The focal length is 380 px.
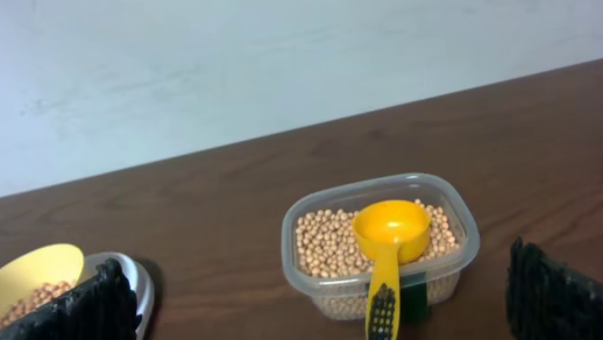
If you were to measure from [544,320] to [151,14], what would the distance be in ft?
1.930

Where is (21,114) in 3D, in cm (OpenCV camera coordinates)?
(-45.0, -8.9, 60.8)

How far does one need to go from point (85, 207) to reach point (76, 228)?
0.052 metres

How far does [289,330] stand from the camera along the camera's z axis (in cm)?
34.2

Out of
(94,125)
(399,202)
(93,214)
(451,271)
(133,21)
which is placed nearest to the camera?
(451,271)

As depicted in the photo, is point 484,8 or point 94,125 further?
point 94,125

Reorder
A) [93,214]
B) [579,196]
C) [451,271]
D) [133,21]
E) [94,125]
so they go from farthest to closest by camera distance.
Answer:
[94,125]
[93,214]
[133,21]
[579,196]
[451,271]

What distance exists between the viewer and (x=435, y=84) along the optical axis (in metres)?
0.623

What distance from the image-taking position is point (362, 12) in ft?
1.817

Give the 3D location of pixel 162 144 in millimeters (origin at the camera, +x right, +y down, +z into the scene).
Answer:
(-239, -44, 652)

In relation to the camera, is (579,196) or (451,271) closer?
(451,271)

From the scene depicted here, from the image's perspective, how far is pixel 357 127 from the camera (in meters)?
0.617

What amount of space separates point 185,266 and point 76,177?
37.1 centimetres

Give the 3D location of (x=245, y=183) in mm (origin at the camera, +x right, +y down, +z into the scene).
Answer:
(-82, 19, 553)

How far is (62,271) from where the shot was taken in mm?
384

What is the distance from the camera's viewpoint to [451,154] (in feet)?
1.649

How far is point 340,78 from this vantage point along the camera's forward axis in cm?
60.7

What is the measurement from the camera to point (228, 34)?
0.558m

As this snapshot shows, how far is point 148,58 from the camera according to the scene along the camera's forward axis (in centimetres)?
57.0

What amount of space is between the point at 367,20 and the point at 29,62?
0.511m

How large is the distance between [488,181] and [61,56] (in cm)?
62.0

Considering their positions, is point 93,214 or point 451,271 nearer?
point 451,271

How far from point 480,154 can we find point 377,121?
17.8cm
